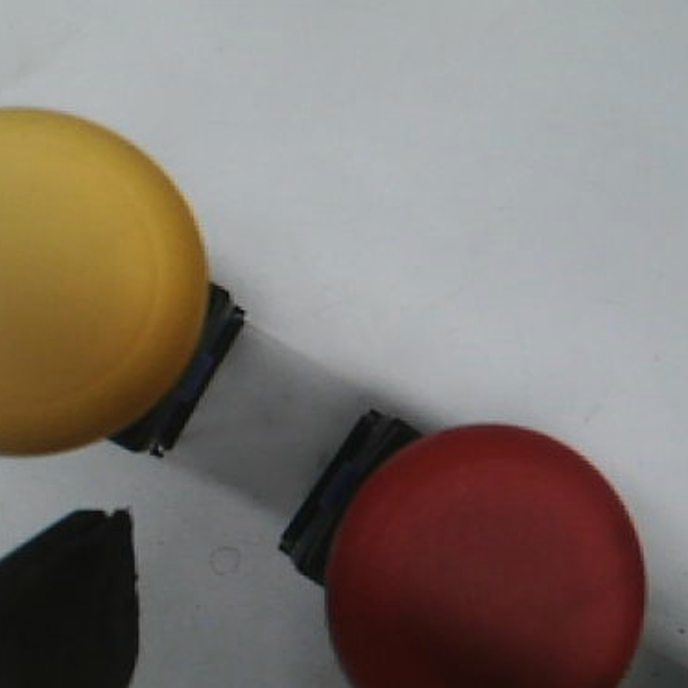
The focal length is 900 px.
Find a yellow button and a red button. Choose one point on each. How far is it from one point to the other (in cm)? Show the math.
Yellow button: at (26, 277), depth ≈ 9.8 cm
Red button: at (486, 572), depth ≈ 10.5 cm
Difference across the image ≈ 6.0 cm
Depth difference = 10.5 - 9.8 = 0.7 cm
Distance = √(difference across the image² + depth difference²) = √(6.0² + 0.7²) = 6.0 cm
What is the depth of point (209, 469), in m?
0.17
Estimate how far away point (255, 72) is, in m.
0.18
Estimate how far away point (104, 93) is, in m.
0.18
